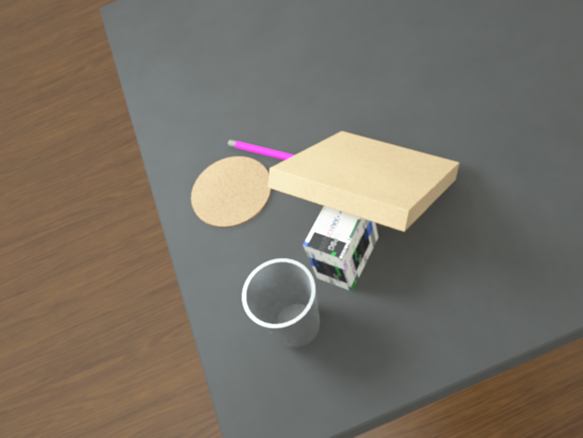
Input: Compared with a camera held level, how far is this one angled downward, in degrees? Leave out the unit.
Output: 57
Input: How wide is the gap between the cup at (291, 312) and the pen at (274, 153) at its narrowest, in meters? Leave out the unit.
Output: 0.173
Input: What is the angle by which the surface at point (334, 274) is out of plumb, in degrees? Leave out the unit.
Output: 0
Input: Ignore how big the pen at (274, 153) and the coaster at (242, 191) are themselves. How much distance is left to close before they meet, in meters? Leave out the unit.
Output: 0.010
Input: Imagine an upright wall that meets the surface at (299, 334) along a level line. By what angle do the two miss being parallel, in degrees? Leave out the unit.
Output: 7
